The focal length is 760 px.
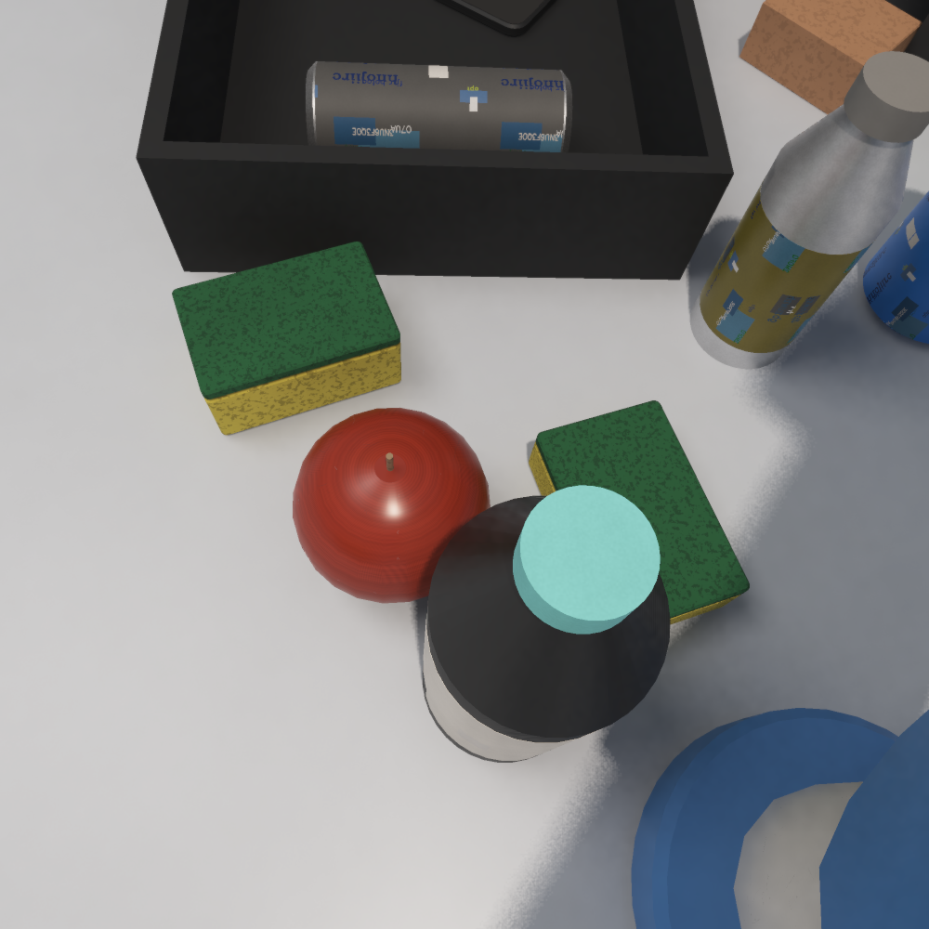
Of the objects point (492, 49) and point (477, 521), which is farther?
point (492, 49)

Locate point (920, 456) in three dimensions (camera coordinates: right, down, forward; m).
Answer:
(0.223, -0.004, 0.371)

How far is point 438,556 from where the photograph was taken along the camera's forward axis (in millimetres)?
276

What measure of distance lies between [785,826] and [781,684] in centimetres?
8.8

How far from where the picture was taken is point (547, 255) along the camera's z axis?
0.385 metres

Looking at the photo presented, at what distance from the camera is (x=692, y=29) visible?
1.239 ft

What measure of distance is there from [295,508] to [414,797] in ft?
0.398

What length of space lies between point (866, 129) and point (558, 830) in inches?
11.07

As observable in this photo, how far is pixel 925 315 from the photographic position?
37.7cm

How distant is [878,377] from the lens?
1.277ft

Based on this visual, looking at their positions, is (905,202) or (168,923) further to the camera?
(905,202)

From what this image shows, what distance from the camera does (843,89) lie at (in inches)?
17.70

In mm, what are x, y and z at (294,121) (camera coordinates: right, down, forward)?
(-97, -196, 433)

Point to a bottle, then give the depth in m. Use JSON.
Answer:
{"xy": [815, 215], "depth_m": 0.293}

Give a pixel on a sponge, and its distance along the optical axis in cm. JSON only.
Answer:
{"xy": [289, 336], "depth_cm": 32.9}

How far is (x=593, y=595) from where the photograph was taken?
0.515ft

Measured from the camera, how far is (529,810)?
29.5cm

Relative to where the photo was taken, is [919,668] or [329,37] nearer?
[919,668]

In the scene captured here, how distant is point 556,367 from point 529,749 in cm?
20.2
